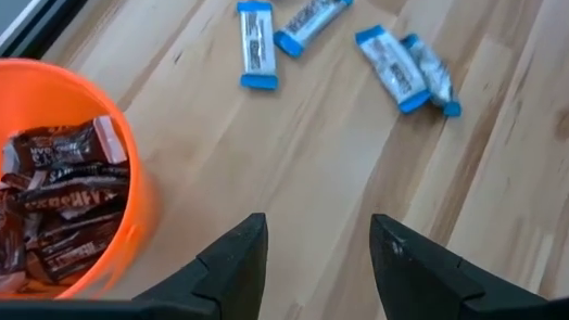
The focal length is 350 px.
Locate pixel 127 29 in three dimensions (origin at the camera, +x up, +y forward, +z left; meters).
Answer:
(0.126, 0.344, 0.151)

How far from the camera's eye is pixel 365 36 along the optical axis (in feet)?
1.144

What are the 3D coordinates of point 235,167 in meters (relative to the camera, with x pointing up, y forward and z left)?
(-0.007, 0.314, 0.044)

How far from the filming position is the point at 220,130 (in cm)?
32.3

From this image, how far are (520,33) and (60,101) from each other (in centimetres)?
43.3

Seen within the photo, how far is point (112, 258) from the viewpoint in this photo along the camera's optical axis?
0.183 m

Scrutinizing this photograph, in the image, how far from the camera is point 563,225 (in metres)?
0.318

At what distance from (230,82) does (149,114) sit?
80 mm

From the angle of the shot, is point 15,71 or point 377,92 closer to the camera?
point 15,71

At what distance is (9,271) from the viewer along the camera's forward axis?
21.8 cm

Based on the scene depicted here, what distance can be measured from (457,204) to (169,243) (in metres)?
0.258

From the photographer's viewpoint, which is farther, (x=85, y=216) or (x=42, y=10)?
(x=42, y=10)

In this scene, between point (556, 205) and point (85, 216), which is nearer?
point (85, 216)

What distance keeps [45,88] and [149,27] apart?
153 millimetres

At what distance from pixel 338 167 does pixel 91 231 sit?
0.669 ft

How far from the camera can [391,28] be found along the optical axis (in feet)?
1.190

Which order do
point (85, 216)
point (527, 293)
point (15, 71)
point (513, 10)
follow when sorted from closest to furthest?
point (527, 293), point (15, 71), point (85, 216), point (513, 10)

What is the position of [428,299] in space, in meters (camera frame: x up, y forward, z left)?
(-0.028, 0.069, -0.029)

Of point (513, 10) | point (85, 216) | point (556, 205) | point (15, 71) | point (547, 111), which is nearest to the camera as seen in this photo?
point (15, 71)

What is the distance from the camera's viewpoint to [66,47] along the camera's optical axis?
0.335 m

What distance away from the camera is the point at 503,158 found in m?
0.332

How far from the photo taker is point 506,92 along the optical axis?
0.351m

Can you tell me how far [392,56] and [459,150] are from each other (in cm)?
11.0
